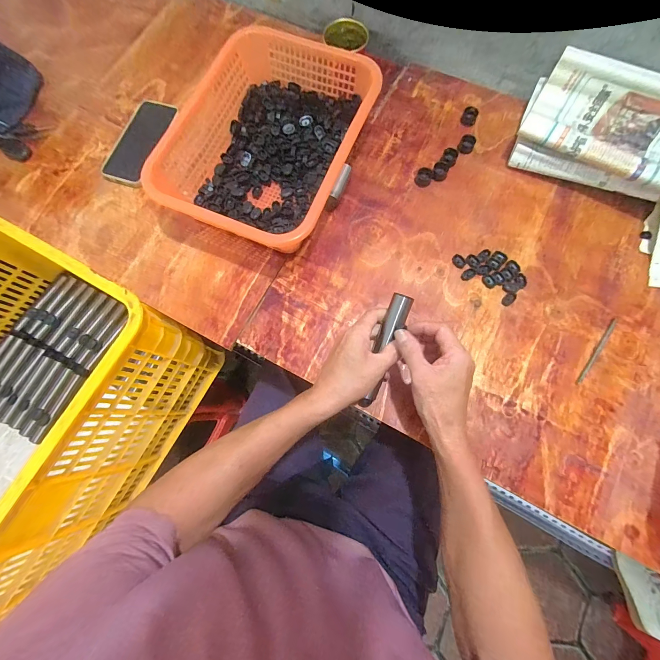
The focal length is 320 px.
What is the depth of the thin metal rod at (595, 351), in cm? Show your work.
Opposite edges: (615, 318), (578, 384)
True size ≈ 10.5 cm
Size in pixels = sqrt((615 - 578)^2 + (384 - 318)^2) = 76 px
Depth = focal length * true size / size in pixels = 320 * 10.5 / 76 = 44.2 cm
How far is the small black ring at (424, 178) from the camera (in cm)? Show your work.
Opposite edges: (423, 167), (423, 187)
True size ≈ 3.4 cm
Size in pixels = 187 - 167 = 20 px
Depth = focal length * true size / size in pixels = 320 * 3.4 / 20 = 54.4 cm
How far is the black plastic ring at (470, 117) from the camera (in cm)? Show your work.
Opposite edges: (472, 106), (465, 127)
True size ≈ 3.8 cm
Size in pixels = sqrt((472 - 465)^2 + (127 - 106)^2) = 22 px
Depth = focal length * true size / size in pixels = 320 * 3.8 / 22 = 55.3 cm
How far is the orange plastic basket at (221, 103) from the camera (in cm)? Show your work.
Opposite edges: (306, 39), (215, 228)
True size ≈ 33.0 cm
Size in pixels = sqrt((306 - 215)^2 + (228 - 39)^2) = 210 px
Depth = focal length * true size / size in pixels = 320 * 33.0 / 210 = 50.3 cm
